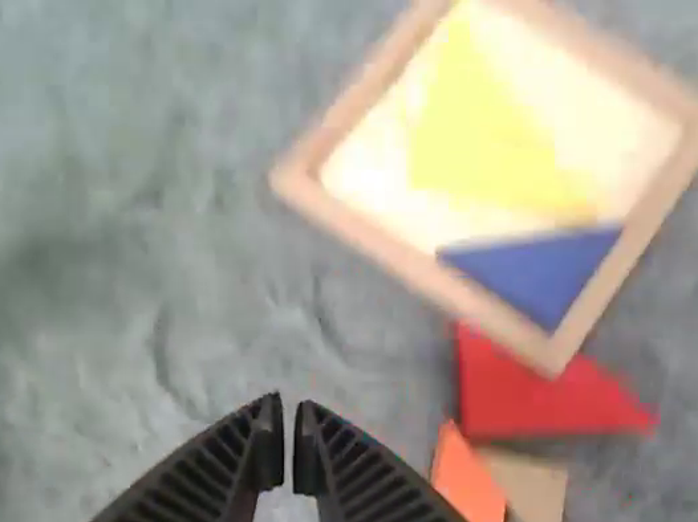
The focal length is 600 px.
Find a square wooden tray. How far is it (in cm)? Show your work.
Pixel: (335, 200)
Endpoints: (366, 62), (644, 250)
Apparent size = √((644 − 366)² + (250 − 62)²) = 336 px
Actual size ≈ 12.8 cm
Distance from the camera = focal length × actual size / apparent size = 600 × 12.8 / 336 = 22.9 cm
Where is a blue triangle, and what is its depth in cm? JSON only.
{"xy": [539, 273], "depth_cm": 22.3}
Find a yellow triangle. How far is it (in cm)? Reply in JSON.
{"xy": [494, 131], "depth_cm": 23.1}
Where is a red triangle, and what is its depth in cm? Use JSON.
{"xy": [534, 392], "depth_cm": 21.0}
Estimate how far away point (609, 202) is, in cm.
22.8
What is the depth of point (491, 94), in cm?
23.3
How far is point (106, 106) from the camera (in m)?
0.233
